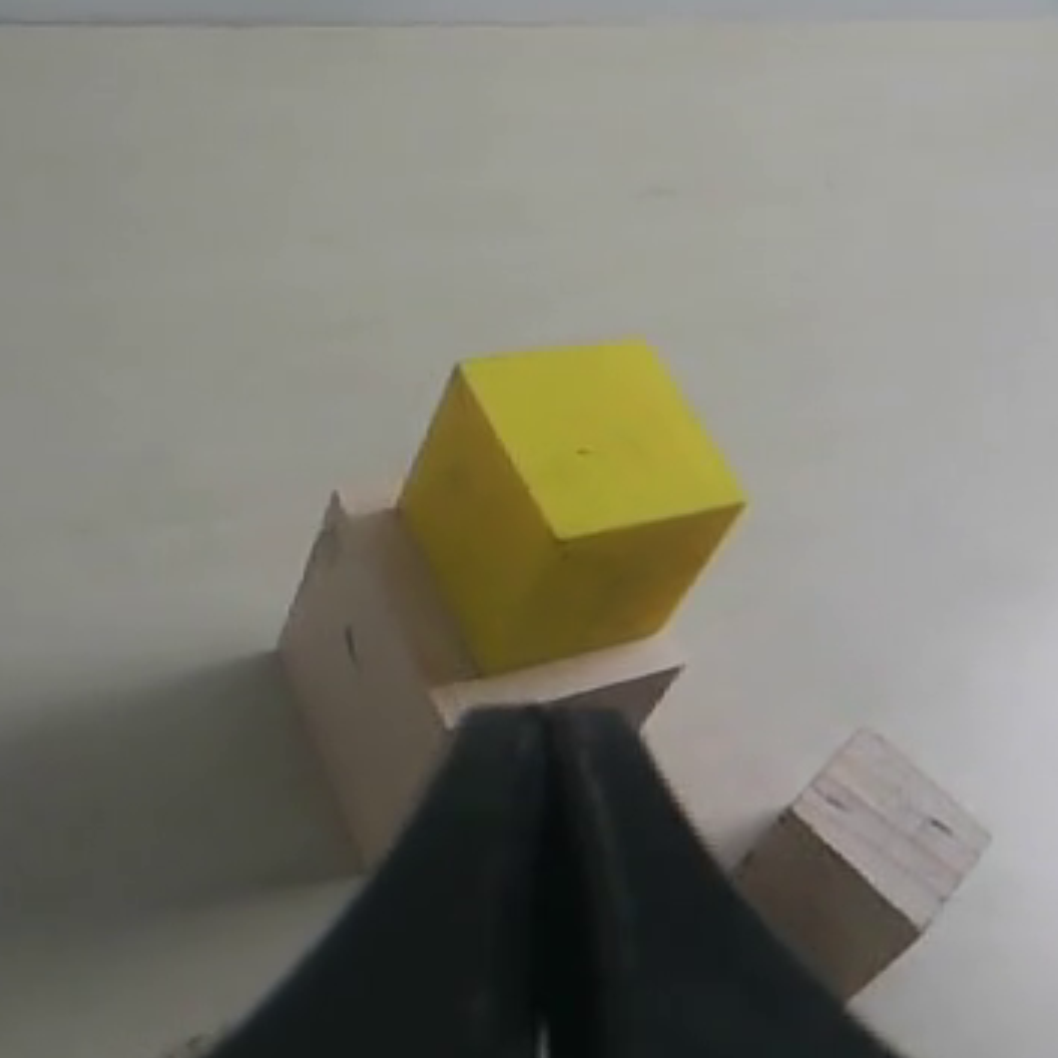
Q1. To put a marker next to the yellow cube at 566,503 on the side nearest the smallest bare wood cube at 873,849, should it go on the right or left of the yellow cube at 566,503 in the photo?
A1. right

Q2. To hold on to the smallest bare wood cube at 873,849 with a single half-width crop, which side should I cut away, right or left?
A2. left

